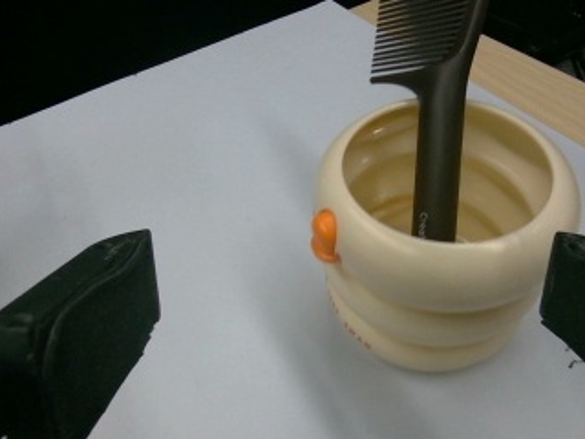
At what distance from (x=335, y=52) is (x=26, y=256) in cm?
32.3

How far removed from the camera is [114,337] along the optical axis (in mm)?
71

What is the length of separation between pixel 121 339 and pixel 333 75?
0.346 meters

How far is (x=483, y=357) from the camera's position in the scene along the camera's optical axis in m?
0.178

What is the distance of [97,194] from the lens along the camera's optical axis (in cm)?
31.8

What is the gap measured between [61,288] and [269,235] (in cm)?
20.1

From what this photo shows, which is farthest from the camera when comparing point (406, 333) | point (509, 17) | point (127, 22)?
point (509, 17)

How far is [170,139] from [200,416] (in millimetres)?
230

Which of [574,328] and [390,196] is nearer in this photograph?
[574,328]

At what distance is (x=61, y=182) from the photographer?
0.334 meters

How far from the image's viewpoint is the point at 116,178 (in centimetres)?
32.7

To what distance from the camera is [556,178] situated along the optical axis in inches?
5.31

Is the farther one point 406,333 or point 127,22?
point 127,22

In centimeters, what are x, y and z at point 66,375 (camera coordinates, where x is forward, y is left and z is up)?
(6.0, 3.3, -2.3)

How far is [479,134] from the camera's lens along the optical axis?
0.179m

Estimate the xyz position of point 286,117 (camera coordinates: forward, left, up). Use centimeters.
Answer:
(34.3, 0.5, 8.7)

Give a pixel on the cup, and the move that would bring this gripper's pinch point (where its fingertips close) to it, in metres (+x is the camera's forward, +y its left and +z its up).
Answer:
[478,266], offset (0.013, -0.045, -0.007)

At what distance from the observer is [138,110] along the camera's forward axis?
0.384 metres
